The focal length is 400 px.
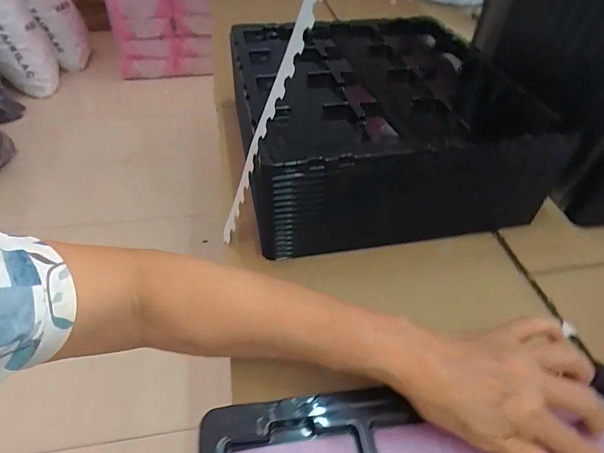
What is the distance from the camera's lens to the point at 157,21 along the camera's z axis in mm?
1585

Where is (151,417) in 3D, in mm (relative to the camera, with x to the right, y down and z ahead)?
(-376, 477, 987)

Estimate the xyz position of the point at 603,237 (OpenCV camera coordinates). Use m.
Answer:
(0.354, 0.013, 0.464)

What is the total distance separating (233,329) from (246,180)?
15.7 cm

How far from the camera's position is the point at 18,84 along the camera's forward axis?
74.65 inches

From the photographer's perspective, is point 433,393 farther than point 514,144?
No

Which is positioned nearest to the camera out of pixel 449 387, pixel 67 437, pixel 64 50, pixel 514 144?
pixel 449 387

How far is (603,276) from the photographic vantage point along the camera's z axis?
422 millimetres

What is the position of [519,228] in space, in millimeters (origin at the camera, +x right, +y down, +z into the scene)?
(261, 2, 475)

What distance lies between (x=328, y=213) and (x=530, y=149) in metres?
0.21

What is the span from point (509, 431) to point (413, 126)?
12.24 inches

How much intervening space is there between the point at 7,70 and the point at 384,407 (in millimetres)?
2279

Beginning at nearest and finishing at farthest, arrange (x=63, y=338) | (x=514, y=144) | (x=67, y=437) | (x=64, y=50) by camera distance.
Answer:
(x=63, y=338)
(x=514, y=144)
(x=67, y=437)
(x=64, y=50)

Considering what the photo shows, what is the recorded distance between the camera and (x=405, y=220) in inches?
16.72

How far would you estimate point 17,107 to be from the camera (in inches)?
71.28

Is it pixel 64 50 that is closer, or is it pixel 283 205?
pixel 283 205

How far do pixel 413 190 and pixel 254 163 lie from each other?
16.2 cm

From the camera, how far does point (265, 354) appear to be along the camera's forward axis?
0.31m

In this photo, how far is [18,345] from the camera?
22.4cm

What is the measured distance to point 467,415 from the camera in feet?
0.88

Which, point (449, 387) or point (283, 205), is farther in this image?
point (283, 205)

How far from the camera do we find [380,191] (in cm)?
39.2

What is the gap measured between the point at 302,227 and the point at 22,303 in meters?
0.25
